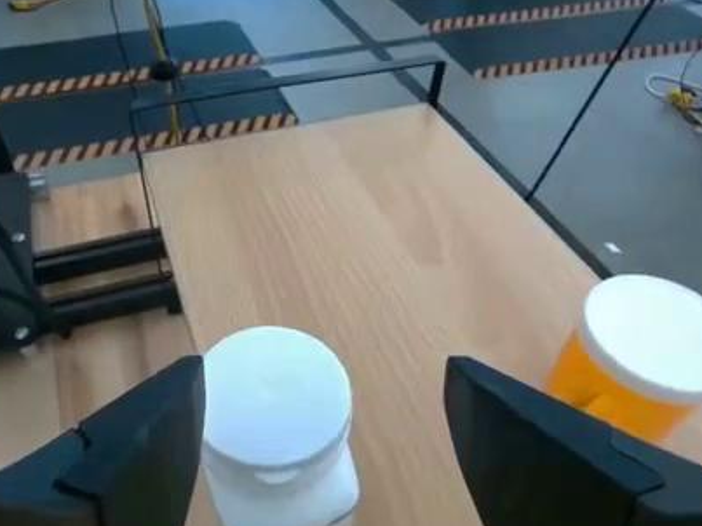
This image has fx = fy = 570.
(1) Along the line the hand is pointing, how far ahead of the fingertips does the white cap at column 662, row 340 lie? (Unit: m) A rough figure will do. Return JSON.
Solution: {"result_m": 0.05}
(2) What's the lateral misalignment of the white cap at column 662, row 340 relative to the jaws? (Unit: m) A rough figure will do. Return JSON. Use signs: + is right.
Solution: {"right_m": 0.10}
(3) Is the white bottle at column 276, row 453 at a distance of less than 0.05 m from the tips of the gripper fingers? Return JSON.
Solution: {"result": true}
